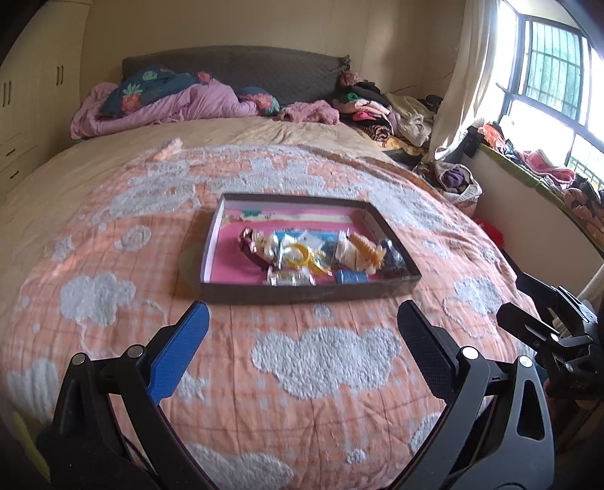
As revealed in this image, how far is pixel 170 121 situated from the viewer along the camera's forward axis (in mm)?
1166

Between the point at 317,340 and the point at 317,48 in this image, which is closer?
the point at 317,340

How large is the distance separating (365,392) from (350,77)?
2202 mm

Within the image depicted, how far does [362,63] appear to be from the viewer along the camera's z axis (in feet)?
5.873

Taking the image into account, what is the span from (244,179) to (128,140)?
0.877 meters

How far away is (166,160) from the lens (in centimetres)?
61.1

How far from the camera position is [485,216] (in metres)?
1.406

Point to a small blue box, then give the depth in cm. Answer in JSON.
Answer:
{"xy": [350, 278], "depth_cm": 30.5}

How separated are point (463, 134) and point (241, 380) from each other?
2.136 meters

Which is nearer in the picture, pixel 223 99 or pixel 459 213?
pixel 459 213

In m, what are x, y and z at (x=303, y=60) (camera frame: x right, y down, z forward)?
(0.020, -1.604, 1.616)

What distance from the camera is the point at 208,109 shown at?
3.974 ft

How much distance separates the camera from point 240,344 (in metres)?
0.233

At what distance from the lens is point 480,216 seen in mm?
1450

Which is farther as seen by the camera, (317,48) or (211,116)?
(317,48)

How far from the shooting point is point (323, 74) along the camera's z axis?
1699 millimetres

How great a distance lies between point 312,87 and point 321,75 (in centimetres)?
14.9

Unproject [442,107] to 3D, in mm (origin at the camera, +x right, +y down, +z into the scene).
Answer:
(1159, -1097, 1425)

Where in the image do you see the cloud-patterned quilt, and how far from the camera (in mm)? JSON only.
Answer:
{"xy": [328, 357], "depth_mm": 240}
